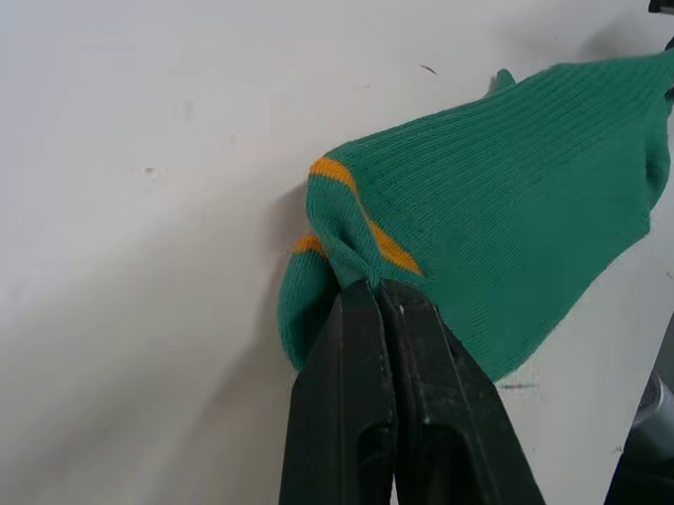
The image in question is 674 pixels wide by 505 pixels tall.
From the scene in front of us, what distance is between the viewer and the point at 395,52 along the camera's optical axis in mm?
199

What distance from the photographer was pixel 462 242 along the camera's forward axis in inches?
5.10

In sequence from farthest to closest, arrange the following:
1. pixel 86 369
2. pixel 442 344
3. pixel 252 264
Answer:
1. pixel 252 264
2. pixel 86 369
3. pixel 442 344

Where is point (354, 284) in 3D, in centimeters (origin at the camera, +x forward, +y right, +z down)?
(9.0, 0.4, 0.7)

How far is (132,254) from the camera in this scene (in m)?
0.11

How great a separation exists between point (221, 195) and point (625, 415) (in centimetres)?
15.8

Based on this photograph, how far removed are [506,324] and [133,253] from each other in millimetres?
111

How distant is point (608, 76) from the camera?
0.17 m

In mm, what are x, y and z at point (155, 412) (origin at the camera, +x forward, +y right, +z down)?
(95, -41, 37)

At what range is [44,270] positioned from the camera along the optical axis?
99mm

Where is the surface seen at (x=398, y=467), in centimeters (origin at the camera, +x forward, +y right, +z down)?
(6.1, 0.9, 3.2)

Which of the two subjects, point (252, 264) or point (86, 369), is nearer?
point (86, 369)

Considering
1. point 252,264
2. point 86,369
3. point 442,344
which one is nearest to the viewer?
point 442,344

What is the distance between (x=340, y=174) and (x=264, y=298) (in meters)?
0.04

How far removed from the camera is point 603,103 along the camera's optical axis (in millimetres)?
171

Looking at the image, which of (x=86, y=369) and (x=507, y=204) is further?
(x=507, y=204)

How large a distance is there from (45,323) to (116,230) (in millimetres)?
28

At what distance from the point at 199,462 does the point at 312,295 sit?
4.5 cm

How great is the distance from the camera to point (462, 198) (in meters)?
0.13

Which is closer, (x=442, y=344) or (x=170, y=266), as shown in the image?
(x=442, y=344)

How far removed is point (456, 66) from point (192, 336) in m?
0.19

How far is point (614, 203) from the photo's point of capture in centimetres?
17.3

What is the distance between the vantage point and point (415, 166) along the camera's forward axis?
0.12 m
